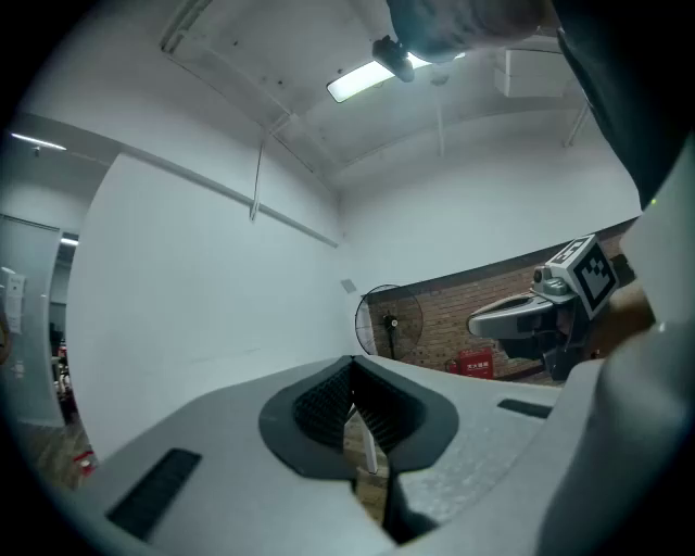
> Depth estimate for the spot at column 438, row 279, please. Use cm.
It's 183.0 cm away.
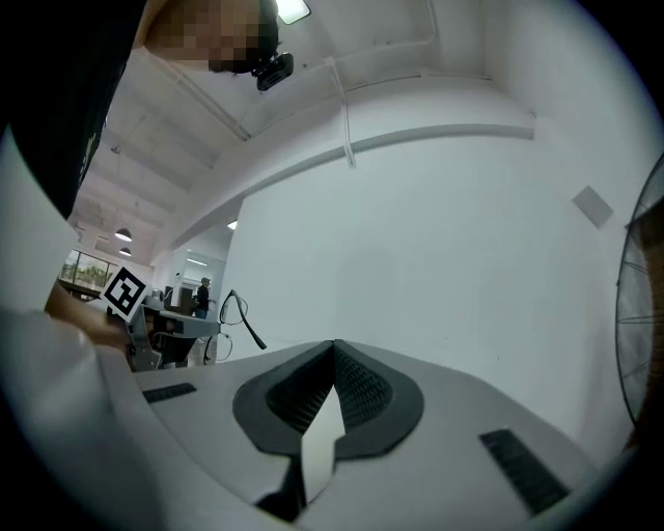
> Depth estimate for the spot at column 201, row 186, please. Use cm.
It's 218.4 cm away.
